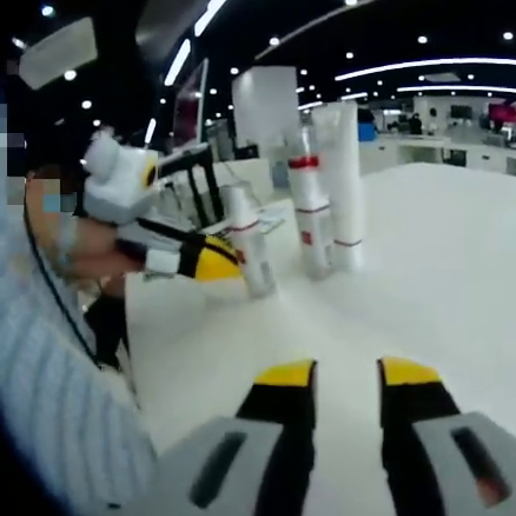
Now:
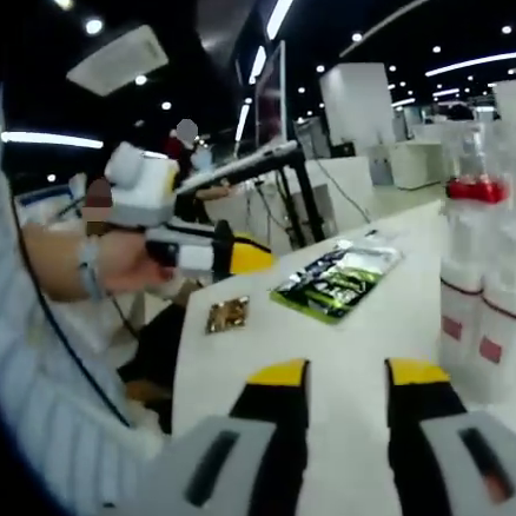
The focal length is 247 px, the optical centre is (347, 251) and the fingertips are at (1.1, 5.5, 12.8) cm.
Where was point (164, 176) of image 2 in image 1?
[140, 169]
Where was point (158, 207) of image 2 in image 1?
[131, 204]
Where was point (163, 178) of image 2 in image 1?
[139, 172]
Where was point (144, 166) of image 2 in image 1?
[121, 158]
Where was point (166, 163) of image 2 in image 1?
[144, 155]
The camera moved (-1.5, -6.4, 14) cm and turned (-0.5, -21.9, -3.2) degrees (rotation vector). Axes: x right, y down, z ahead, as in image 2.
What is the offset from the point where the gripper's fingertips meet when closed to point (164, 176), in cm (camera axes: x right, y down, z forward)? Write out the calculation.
In image 1: (140, 169)
Lens distortion: too large to triangulate
Depth by eye ≈ 17.6 cm
Right of the camera ≈ -17.0 cm
Down from the camera ≈ -7.0 cm
Offset = (right, down, depth) − fingertips = (-17.0, -7.0, 17.6) − (1.1, 5.5, 12.8) = (-18.1, -12.5, 4.8) cm
Between the fingers? no
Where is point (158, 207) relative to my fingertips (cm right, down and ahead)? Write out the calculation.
In image 1: (131, 204)
Lens distortion: too large to triangulate
Depth by eye ≈ 17.5 cm
Right of the camera ≈ -17.2 cm
Down from the camera ≈ -3.9 cm
Offset = (right, down, depth) − fingertips = (-17.2, -3.9, 17.5) − (1.1, 5.5, 12.8) = (-18.3, -9.4, 4.7) cm
Between the fingers? no
